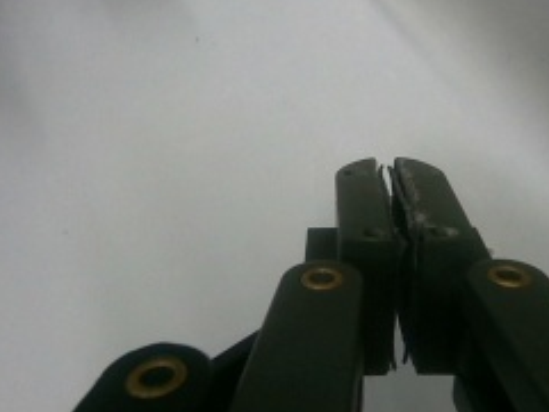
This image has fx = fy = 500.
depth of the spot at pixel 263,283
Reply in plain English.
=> The spot at pixel 263,283 sits 12.9 centimetres from the camera.
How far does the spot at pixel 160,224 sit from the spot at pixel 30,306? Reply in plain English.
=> The segment joining the spot at pixel 30,306 and the spot at pixel 160,224 has a length of 4.4 centimetres.
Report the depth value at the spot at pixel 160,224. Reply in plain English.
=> From the viewpoint of this photo, the spot at pixel 160,224 is 14.9 centimetres away.
